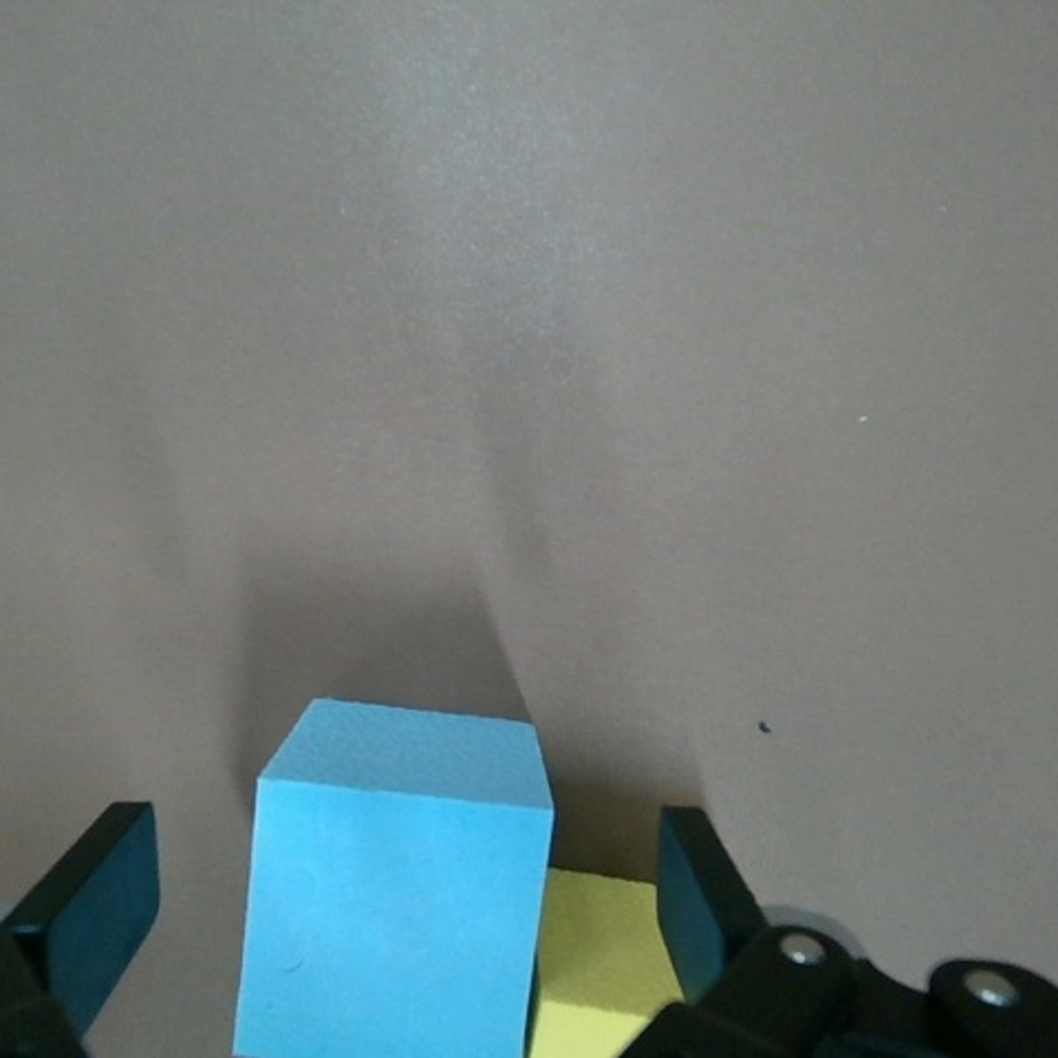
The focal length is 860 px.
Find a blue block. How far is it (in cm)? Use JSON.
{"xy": [400, 882], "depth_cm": 16.8}
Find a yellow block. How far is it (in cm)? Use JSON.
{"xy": [600, 981], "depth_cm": 18.6}
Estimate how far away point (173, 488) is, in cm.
22.2
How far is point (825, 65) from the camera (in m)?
0.21
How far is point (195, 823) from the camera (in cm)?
23.1
